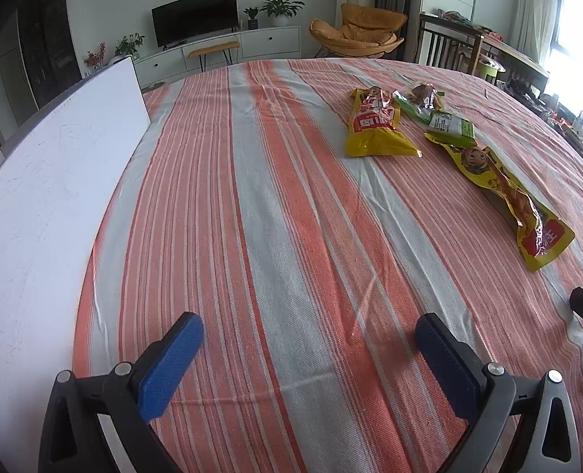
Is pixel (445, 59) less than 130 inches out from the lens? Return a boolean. True
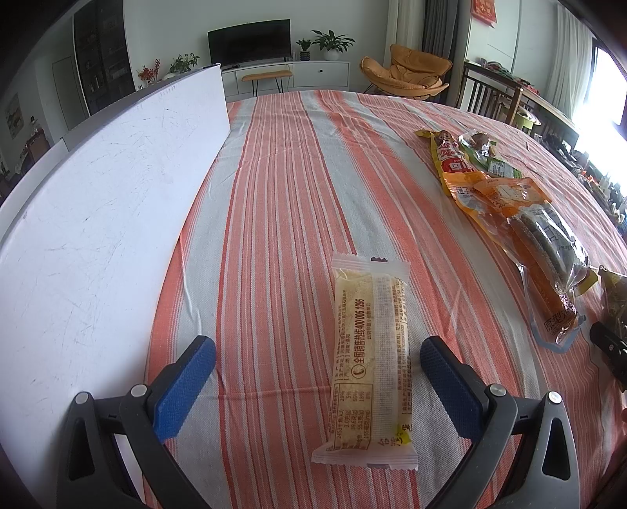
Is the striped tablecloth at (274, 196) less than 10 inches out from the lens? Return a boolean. True
